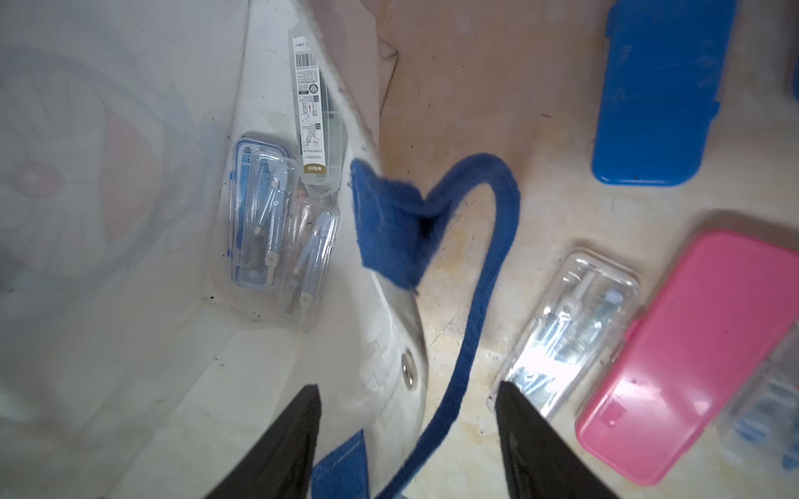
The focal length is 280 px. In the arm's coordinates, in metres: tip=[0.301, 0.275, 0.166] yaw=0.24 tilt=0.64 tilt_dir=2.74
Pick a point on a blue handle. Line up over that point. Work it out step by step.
Blue handle: at (487, 277)
Going straight down, the gripper lands at: (498, 296)
Gap right in the image ~ -0.009 m
Gap up in the image ~ 0.014 m
Image right, in the arm's axes = (cos(yaw), sin(yaw)) = (cos(0.24), sin(0.24)) = (0.971, 0.238)
Image up, in the arm's axes = (-sin(yaw), cos(yaw)) = (-0.238, 0.971)
Move = gap right * image right + gap up * image up = -0.009 * (0.971, 0.238) + 0.014 * (-0.238, 0.971) = (-0.012, 0.011) m
New position = tip + move = (0.301, 0.275) + (-0.012, 0.011) = (0.289, 0.286) m
Length of the move = sqrt((-0.012)**2 + 0.011**2) = 0.016 m
Lined up to begin with (within 0.02 m)? 0.016 < 0.02, so yes
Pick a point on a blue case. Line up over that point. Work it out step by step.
Blue case: at (660, 87)
Going straight down, the gripper lands at: (498, 296)
Gap right in the image ~ 0.087 m
Gap up in the image ~ 0.128 m
Image right, in the arm's axes = (cos(yaw), sin(yaw)) = (cos(0.24), sin(0.24)) = (0.971, 0.238)
Image up, in the arm's axes = (-sin(yaw), cos(yaw)) = (-0.238, 0.971)
Move = gap right * image right + gap up * image up = 0.087 * (0.971, 0.238) + 0.128 * (-0.238, 0.971) = (0.054, 0.145) m
New position = tip + move = (0.301, 0.275) + (0.054, 0.145) = (0.355, 0.420) m
Length of the move = sqrt(0.054**2 + 0.145**2) = 0.155 m
Lined up to begin with (within 0.02 m)? 0.155 >= 0.02, so no
